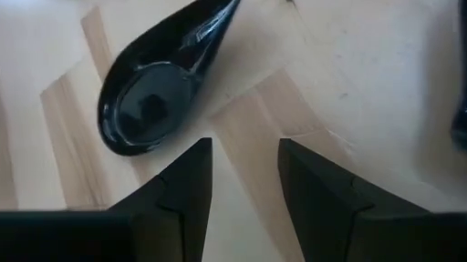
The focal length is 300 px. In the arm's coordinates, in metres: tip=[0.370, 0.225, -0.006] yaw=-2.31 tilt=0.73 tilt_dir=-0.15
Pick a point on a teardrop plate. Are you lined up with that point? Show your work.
Teardrop plate: at (160, 68)
Spot straight below the gripper: (246, 149)
Gap right in the image ≈ -0.022 m
Gap up in the image ≈ 0.027 m
Image right, in the arm's axes = (cos(yaw), sin(yaw)) = (cos(-2.31), sin(-2.31)) = (-0.674, -0.739)
Image up, in the arm's axes = (-sin(yaw), cos(yaw)) = (0.739, -0.674)
Move = gap right × image right + gap up × image up = -0.022 × (-0.674, -0.739) + 0.027 × (0.739, -0.674) = (0.035, -0.002) m
Goal = tip + move = (0.370, 0.225) + (0.035, -0.002) = (0.405, 0.223) m
Distance to move = √(0.035² + (-0.002)²) = 0.035 m
Lined up (within 0.02 m)? 0.035 ≥ 0.02, so no
